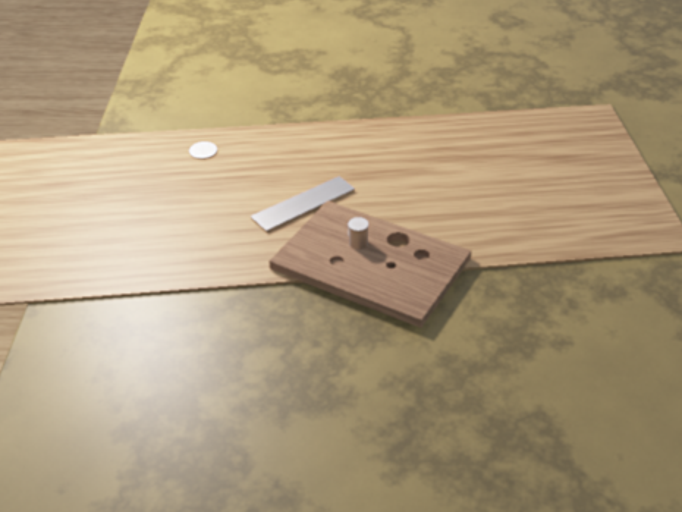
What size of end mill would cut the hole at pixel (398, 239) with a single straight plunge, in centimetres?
Around 1.9 cm.
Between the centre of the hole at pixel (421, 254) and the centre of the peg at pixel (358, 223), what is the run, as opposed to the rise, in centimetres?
Around 5.1 cm.
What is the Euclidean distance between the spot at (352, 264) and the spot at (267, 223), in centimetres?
Around 9.0 cm.
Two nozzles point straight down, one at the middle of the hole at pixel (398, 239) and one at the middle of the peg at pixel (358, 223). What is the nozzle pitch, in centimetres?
Around 3.2 cm.
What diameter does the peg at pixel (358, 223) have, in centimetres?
Around 1.5 cm.
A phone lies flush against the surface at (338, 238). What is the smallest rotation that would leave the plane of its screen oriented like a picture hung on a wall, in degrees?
Around 90 deg.
